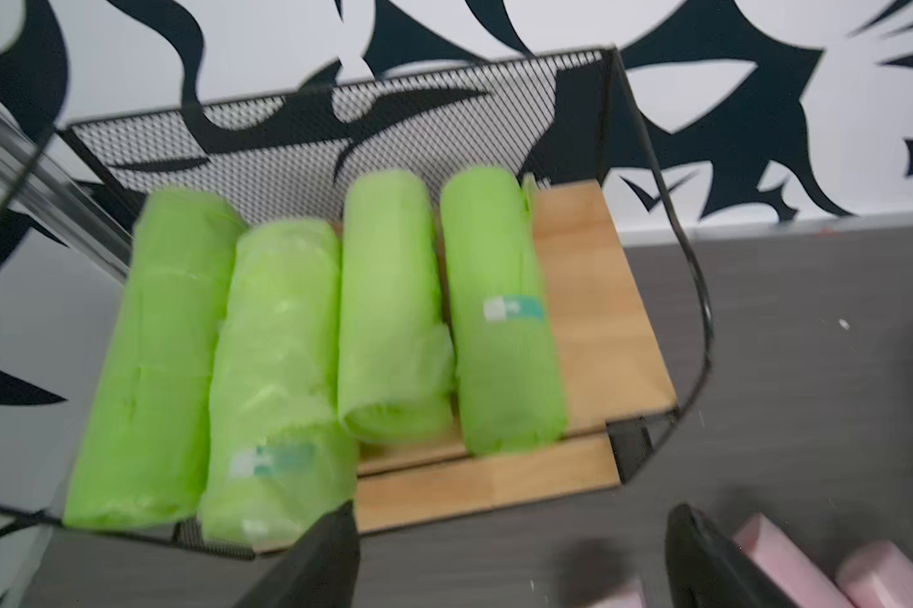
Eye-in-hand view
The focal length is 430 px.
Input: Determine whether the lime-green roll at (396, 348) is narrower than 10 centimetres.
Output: Yes
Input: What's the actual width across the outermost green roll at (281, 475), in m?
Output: Approx. 0.052 metres
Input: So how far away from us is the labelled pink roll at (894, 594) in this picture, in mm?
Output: Approx. 267 millimetres
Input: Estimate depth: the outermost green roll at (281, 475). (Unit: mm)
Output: Approx. 158 millimetres
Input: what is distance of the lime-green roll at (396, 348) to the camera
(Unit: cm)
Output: Approx. 18.0 centimetres
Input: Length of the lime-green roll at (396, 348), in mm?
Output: Approx. 134 millimetres
